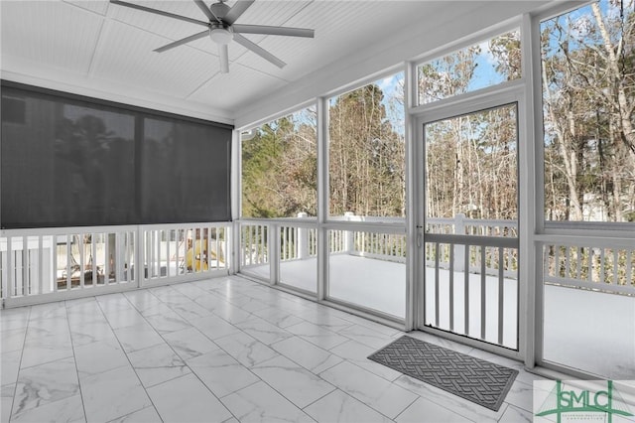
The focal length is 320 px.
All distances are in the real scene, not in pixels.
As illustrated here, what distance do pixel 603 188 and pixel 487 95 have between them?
3.34 feet

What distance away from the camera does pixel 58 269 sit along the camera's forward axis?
161 inches

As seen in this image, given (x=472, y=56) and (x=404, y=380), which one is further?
(x=472, y=56)

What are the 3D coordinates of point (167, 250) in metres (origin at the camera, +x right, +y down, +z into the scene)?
(-2.29, 0.60, 4.80)

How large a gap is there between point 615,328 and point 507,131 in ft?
5.27

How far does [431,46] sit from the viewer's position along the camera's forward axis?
2.73 meters

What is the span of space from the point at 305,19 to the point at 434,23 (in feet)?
3.65

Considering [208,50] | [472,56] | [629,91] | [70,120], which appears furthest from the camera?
[70,120]

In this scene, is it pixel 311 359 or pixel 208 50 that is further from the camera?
pixel 208 50

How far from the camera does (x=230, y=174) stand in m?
5.48

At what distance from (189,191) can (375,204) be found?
3.07 meters

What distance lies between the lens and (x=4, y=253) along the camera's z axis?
146 inches

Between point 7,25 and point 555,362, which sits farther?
point 7,25

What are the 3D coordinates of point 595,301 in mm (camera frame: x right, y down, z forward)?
(2036, 657, 2309)

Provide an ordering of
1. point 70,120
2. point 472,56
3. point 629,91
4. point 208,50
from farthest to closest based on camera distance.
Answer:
point 70,120, point 208,50, point 472,56, point 629,91

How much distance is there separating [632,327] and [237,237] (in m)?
4.89

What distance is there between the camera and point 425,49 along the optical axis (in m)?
2.77

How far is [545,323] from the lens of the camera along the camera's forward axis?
2.36 metres

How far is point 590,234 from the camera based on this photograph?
2.06 meters

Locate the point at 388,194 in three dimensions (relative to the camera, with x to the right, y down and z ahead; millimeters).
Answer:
(760, -186, 3381)

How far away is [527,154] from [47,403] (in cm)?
349

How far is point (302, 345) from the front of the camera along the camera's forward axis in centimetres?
266

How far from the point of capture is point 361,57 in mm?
3311
